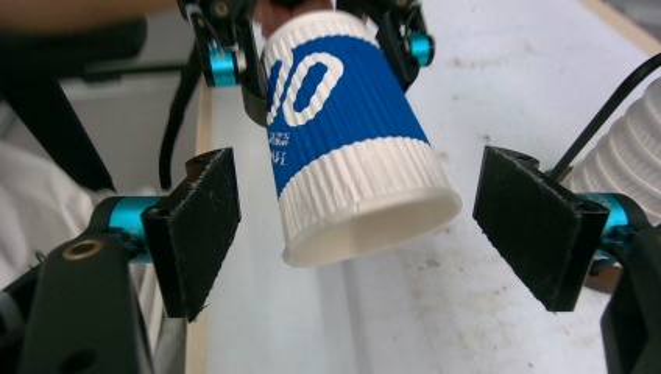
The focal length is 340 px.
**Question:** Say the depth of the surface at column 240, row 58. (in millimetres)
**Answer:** 137 mm

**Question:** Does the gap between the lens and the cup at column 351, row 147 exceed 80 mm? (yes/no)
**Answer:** yes

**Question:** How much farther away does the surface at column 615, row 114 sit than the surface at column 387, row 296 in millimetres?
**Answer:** 107 mm

